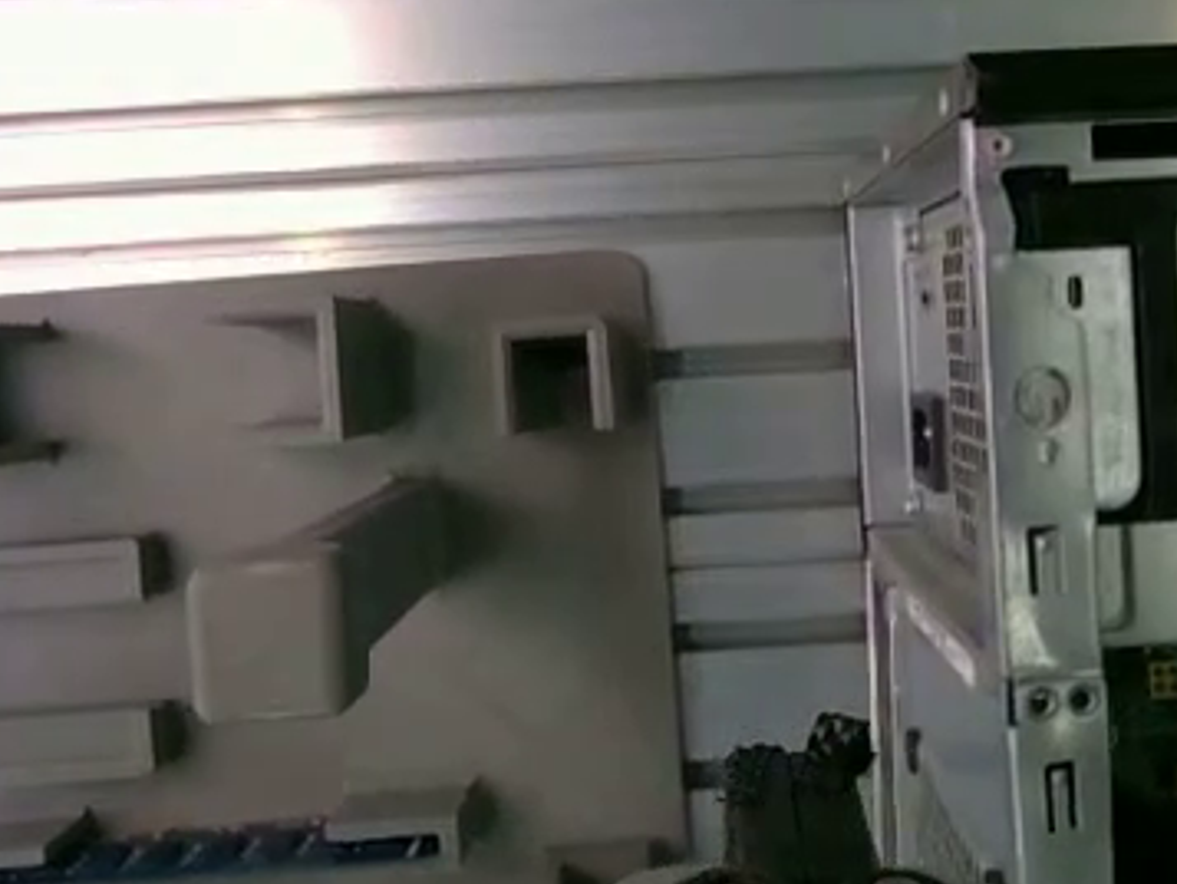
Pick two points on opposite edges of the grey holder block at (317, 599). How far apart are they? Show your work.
True span ~ 3.1 cm
Edge pixels: (290, 540), (360, 693)
Span in pixels = sqrt((360 - 290)**2 + (693 - 540)**2) = 168 px
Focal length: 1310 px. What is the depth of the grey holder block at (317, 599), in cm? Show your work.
Depth = focal length * true span / span in pixels = 1310 * 3.1 / 168 = 24.2 cm
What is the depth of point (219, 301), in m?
0.37
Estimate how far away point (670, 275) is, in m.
0.38
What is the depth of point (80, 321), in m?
0.37
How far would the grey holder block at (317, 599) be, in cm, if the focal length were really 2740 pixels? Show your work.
Depth = focal length * true span / span in pixels = 2740 * 3.1 / 168 = 50.6 cm
